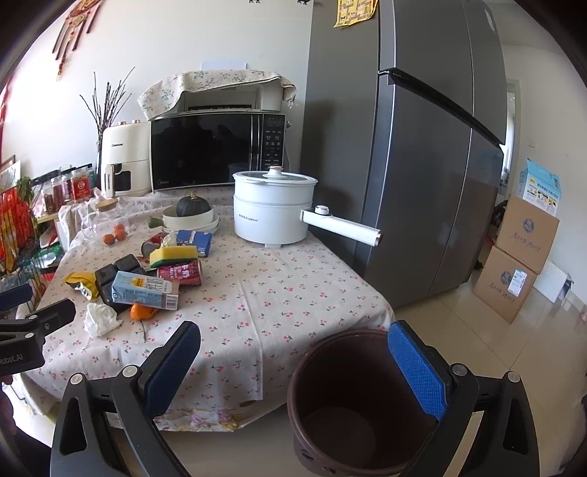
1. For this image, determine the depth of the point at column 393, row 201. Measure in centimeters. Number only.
55.2
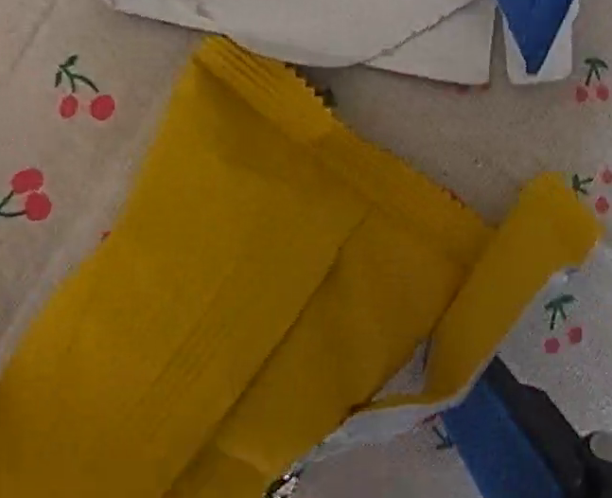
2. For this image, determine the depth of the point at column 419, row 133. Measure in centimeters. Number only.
12.0
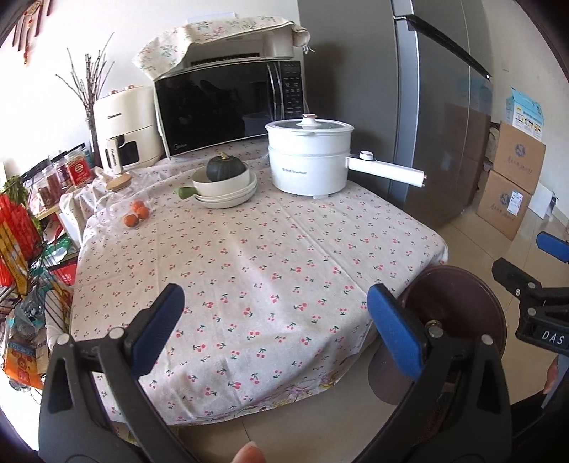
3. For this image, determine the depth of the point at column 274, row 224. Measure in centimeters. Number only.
47.0
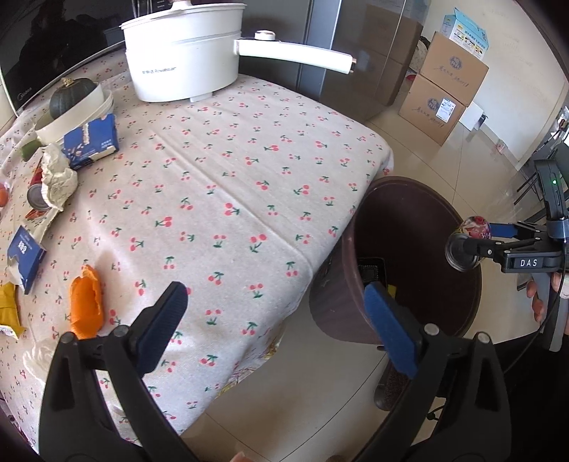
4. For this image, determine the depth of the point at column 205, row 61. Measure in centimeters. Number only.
26.7
